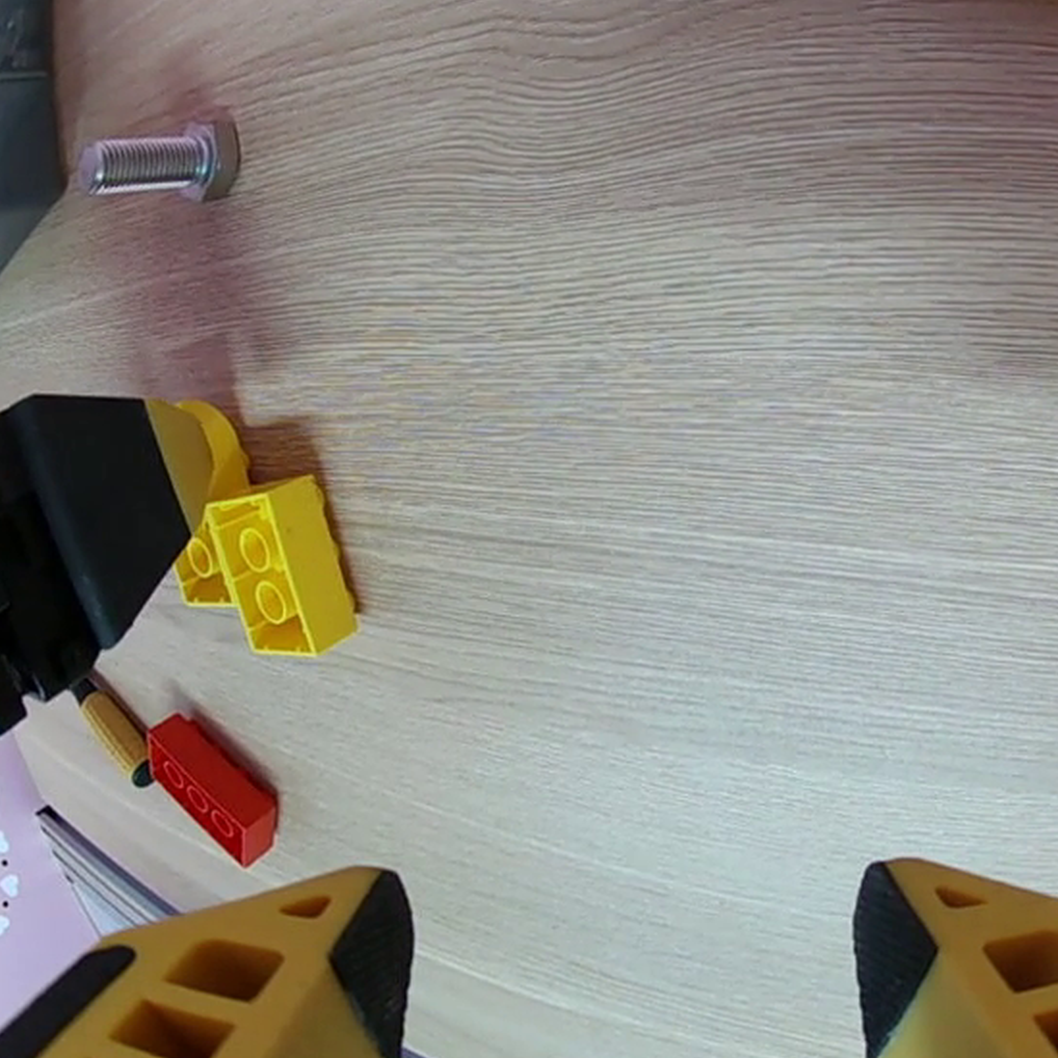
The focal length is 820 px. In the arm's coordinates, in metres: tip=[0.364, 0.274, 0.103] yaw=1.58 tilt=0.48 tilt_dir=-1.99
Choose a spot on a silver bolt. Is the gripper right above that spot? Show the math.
Silver bolt: at (197, 162)
Going straight down, the gripper lands at: (814, 619)
Error right in the picture ≈ -0.173 m
Error up in the picture ≈ 0.114 m
Picture right, in the arm's axes = (cos(yaw), sin(yaw)) = (cos(1.58), sin(1.58)) = (-0.009, 1.000)
Picture up, in the arm's axes = (-sin(yaw), cos(yaw)) = (-1.000, -0.009)
Move = error right * picture right + error up * picture up = -0.173 * (-0.009, 1.000) + 0.114 * (-1.000, -0.009) = (-0.112, -0.174) m
Target = tip + move = (0.364, 0.274) + (-0.112, -0.174) = (0.252, 0.100) m
Length of the move = sqrt((-0.112)^2 + (-0.174)^2) = 0.207 m
Lined up (within 0.02 m)? 0.207 >= 0.02, so no
